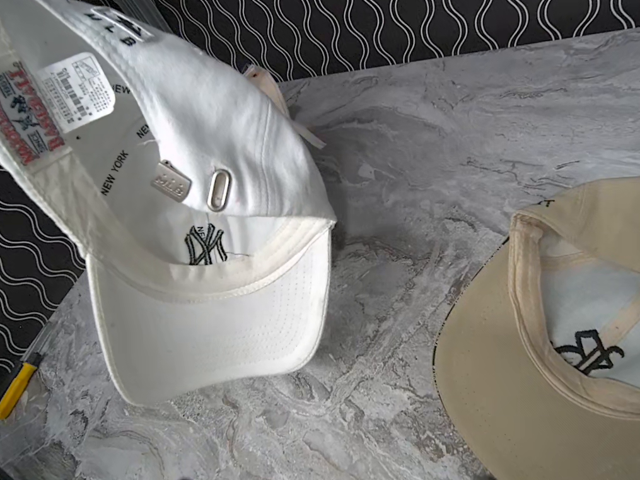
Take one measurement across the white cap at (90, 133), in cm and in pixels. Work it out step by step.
True size ~ 12.5 cm
Edges: (14, 176), (218, 62)
Size in the image = sqrt((218 - 14)**2 + (176 - 62)**2) = 234 px
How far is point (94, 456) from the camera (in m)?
0.48
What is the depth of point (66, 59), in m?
0.23
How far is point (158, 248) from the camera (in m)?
0.30
